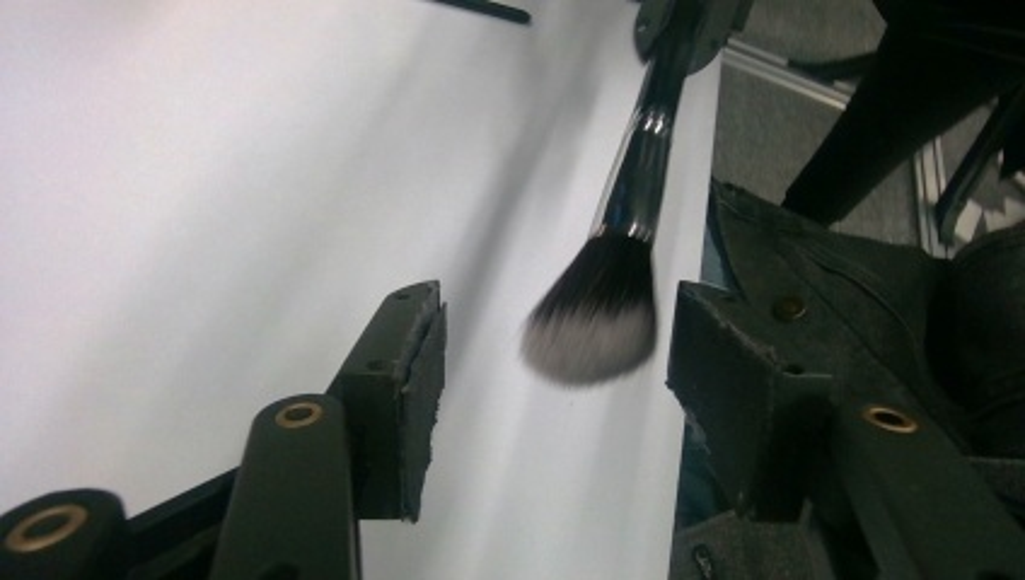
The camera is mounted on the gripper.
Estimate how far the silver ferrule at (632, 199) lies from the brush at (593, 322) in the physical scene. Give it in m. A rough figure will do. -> around 0.03 metres
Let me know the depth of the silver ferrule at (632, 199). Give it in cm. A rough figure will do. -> around 12 centimetres
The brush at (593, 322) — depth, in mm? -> around 119 millimetres
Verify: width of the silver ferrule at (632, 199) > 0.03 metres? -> no
